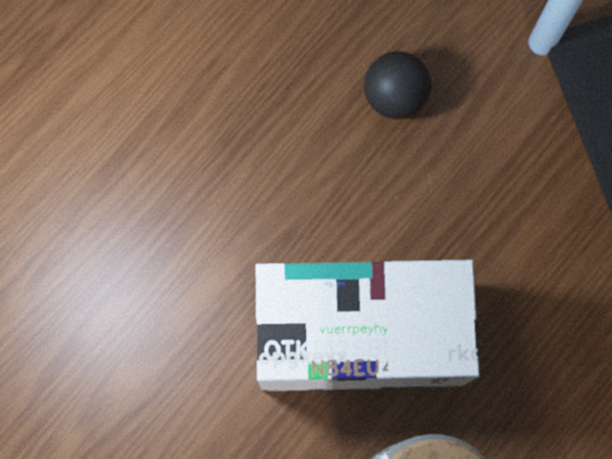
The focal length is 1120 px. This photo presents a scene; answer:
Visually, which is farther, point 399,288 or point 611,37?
point 611,37

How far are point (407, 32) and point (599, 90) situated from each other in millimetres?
129

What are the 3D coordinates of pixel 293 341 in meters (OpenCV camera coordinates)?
(-0.007, 0.062, 0.624)

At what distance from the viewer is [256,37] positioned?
0.741 meters

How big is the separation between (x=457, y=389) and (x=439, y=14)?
0.247 metres

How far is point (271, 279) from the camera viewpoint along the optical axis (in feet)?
2.073

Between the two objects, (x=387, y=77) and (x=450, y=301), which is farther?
(x=387, y=77)

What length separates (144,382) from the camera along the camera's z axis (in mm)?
691

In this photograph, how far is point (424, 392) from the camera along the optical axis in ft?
2.267

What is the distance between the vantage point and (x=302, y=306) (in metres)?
0.629

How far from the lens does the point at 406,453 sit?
1.784ft

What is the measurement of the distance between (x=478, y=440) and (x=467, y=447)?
143 millimetres

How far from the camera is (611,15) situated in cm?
73.3

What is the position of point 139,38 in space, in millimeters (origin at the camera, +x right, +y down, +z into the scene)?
(-110, -126, 741)

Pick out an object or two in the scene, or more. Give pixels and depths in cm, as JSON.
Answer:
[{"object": "box", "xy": [366, 325], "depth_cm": 62.6}]

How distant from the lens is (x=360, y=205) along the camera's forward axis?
71.7 centimetres

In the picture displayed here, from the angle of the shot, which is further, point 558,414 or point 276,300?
point 558,414

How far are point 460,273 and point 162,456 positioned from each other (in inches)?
8.39
